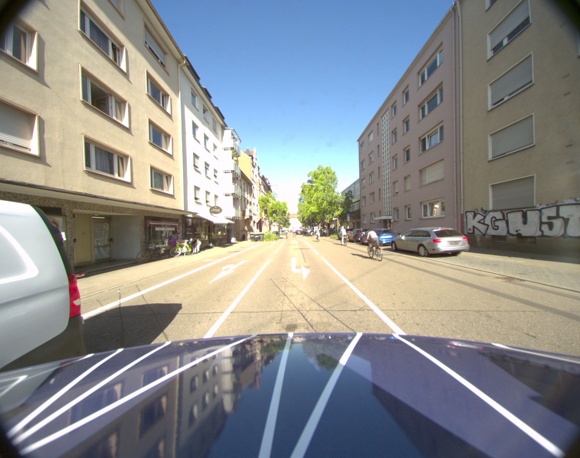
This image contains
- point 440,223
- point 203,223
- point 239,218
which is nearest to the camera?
point 440,223

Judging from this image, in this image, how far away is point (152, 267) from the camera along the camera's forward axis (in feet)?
33.2

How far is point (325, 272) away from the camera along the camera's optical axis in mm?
7857

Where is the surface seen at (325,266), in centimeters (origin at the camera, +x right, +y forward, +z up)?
(154, 907, -157)

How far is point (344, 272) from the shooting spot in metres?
7.79

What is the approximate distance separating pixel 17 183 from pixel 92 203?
71.7 inches

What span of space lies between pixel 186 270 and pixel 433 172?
1841 centimetres

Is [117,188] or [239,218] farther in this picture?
[239,218]

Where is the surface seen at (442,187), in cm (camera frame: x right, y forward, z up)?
(1094, 1475, 319)

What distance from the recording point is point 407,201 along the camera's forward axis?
1939 cm

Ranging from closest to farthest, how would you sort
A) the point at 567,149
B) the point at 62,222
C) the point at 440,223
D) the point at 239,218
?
the point at 62,222 → the point at 567,149 → the point at 440,223 → the point at 239,218

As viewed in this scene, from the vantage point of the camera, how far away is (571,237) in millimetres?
7980

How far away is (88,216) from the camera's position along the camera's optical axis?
365 inches

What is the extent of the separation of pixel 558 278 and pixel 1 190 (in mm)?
15488

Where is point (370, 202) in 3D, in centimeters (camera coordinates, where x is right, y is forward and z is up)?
(1129, 2887, 406)

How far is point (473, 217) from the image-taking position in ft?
40.4

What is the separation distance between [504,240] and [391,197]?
40.5ft

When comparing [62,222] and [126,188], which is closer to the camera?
[62,222]

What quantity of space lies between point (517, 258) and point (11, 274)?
14391mm

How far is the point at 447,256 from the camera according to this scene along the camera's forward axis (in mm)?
10723

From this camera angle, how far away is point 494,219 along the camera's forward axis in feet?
36.4

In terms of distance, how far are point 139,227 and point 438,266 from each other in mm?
14659

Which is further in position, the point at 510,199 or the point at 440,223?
the point at 440,223
